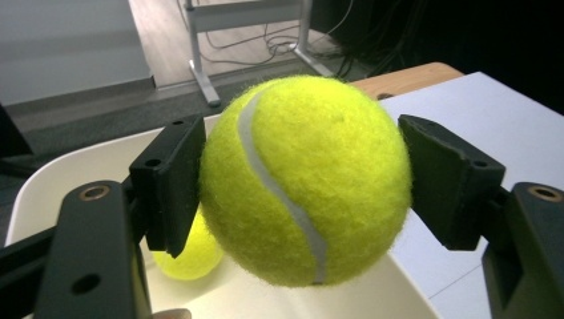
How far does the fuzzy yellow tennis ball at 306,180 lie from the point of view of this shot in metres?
0.07
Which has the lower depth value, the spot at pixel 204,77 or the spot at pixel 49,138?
spot at pixel 49,138
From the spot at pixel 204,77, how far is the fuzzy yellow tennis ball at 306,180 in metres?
1.80
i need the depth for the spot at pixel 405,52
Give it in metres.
1.56
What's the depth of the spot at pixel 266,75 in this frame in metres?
1.91
